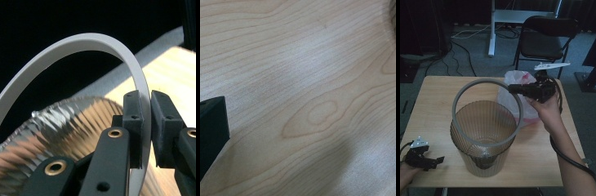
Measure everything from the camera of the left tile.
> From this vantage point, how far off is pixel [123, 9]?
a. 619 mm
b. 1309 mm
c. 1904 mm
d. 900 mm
b
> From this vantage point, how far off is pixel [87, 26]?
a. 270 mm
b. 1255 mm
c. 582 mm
b
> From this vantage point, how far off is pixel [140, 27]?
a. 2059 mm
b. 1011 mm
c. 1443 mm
c
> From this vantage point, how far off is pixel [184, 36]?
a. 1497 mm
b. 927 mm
a
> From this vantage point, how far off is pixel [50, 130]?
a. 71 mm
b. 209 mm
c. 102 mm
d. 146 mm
b
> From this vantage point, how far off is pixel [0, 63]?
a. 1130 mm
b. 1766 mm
a
